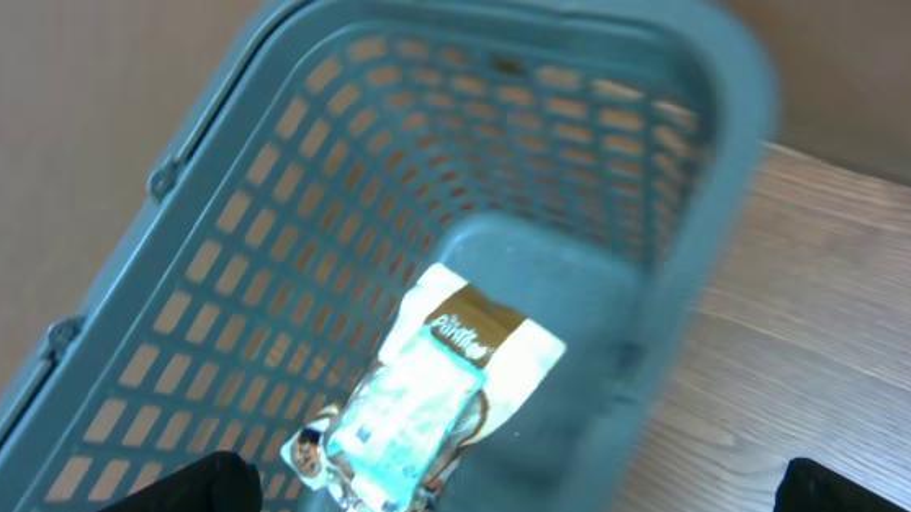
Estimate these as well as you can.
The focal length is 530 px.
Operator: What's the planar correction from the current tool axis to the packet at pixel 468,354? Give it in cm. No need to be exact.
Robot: left by 3; down by 17
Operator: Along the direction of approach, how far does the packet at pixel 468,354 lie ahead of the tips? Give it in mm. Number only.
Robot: 315
